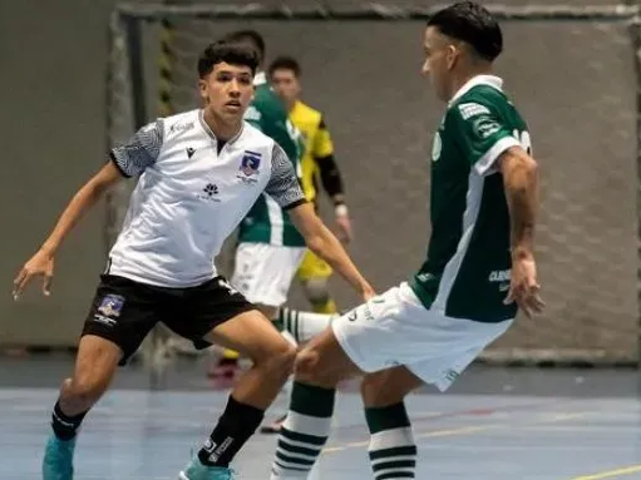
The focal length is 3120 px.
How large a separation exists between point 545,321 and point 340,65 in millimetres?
2829

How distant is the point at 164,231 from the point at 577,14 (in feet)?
39.5

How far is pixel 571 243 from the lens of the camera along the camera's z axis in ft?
87.2

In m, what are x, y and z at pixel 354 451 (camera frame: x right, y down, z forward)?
(0.17, 1.07, 15.79)

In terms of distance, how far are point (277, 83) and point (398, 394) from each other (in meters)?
8.11

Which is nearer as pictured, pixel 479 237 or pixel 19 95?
pixel 479 237

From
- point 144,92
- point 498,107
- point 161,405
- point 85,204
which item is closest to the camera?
point 498,107

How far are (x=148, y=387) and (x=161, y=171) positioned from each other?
9.17 metres

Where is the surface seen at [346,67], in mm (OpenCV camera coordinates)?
(228, -1496, 27007)

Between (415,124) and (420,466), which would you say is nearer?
(420,466)

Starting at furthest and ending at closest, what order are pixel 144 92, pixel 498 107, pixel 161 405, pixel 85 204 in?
1. pixel 144 92
2. pixel 161 405
3. pixel 85 204
4. pixel 498 107

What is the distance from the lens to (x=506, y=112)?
411 inches

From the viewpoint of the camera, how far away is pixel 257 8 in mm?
25261

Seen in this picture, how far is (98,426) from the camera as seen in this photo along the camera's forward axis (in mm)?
17722

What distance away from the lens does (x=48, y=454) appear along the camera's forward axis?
12848 millimetres

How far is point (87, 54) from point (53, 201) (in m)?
1.32

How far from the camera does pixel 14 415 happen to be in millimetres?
18819

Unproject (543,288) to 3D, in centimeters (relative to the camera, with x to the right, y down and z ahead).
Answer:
(190, 42, 2654)

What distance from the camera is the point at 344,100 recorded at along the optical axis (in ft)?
88.7

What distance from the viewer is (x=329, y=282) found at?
26.9 meters

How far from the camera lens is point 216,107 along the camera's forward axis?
13152 millimetres

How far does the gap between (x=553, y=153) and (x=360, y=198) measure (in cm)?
176

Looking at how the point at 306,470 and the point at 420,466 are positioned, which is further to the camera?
the point at 420,466
